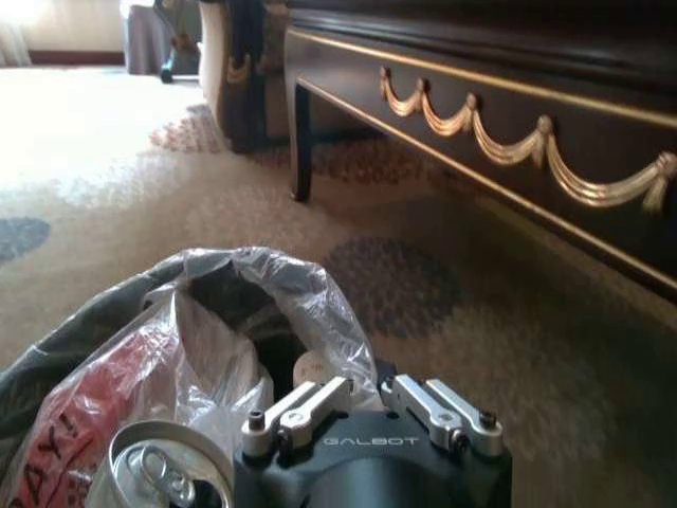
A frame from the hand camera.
Do you think pixel column 350, row 24 or pixel column 115, row 251 is closer to the camera? Pixel column 350, row 24.
Do you think pixel column 511, row 36 or pixel column 402, row 253 is closer to the camera? Pixel column 511, row 36.
Do you think pixel column 286, row 229 or pixel column 629, row 330 is closer to the camera? Pixel column 629, row 330.
how far is it pixel column 351, row 54 to pixel column 511, row 36
No need to be exact. 424 millimetres.
How far from the camera would you say pixel column 351, row 54 is? No need to be exact. 755 millimetres.
What's the length of the vector from pixel column 286, row 229 to pixel column 350, row 24? No need to be exact. 468 millimetres.
